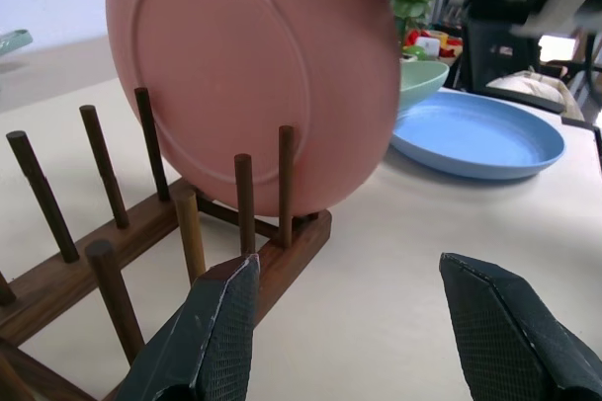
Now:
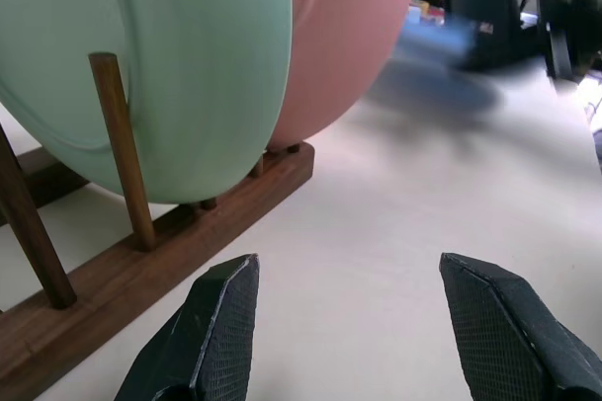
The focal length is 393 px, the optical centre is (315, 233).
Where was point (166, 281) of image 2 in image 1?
hidden
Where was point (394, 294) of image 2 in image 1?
[406, 359]
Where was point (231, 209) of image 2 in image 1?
[263, 281]
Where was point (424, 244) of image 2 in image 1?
[434, 308]
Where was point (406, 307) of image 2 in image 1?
[417, 372]
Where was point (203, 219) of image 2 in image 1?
hidden
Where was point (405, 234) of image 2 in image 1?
[417, 298]
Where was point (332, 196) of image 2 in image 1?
[351, 259]
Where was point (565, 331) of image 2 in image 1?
on the gripper
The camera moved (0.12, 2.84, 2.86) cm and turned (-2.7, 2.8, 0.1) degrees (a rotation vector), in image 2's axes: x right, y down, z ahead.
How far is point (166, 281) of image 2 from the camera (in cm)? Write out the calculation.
In image 1: hidden, so can't triangulate
Depth by eye ~ 16.9 cm
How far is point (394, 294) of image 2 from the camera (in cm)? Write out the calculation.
In image 1: (406, 359)
Lens distortion: small
With the camera's turn undone = (406, 359) rotated by (2.7, -2.8, -0.1) degrees = (385, 338)
Shift in y = 338 - 294 = 44 px
Pixels from centre = 338 - 233 = 105 px
Depth = (focal length * move down - pixels from centre * move ahead) / shift = (393 * 2.84 - 105 * 2.86) / 44 = (1116.12 - 300.3) / 44 = 815.82 / 44 = 18.5 cm
